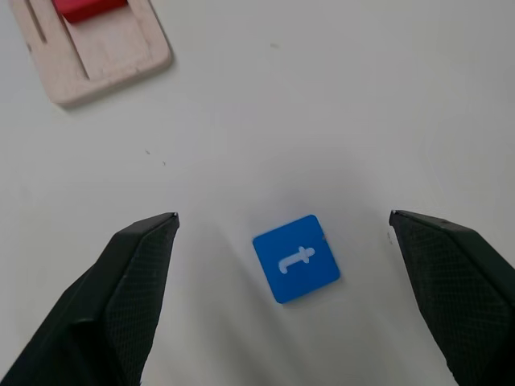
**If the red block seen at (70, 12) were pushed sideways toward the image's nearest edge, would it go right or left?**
left

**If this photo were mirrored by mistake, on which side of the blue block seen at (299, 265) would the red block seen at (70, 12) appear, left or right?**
right

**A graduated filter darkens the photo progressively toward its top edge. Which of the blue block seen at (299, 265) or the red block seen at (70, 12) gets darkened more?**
the red block

